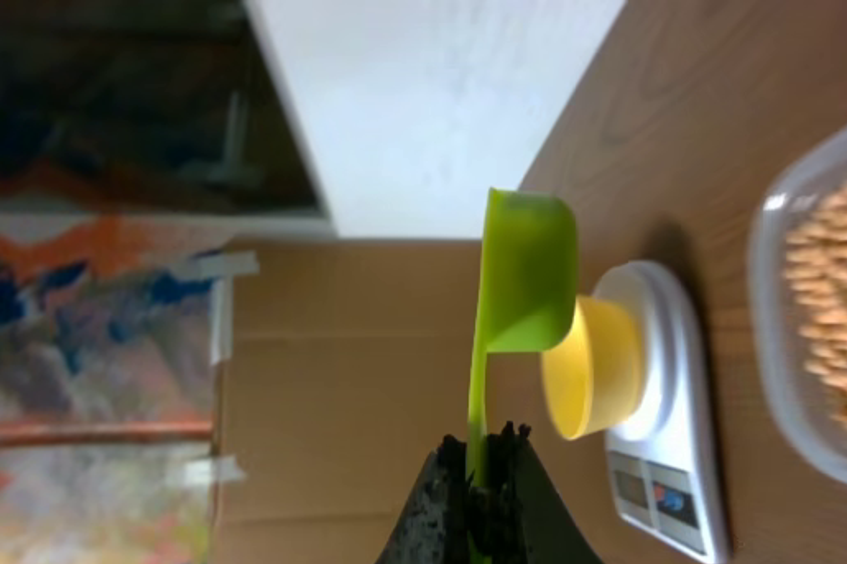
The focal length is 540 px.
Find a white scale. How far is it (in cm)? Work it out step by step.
Location: (658, 444)
Opposite edges: (635, 261), (673, 547)
Apparent size = sqrt((673 - 635)^2 + (547 - 261)^2) = 289 px
True size ≈ 21.7 cm
Depth = focal length * true size / apparent size = 540 * 21.7 / 289 = 40.5 cm
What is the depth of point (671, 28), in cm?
42.3
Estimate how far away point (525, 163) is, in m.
0.86
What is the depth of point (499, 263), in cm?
12.7
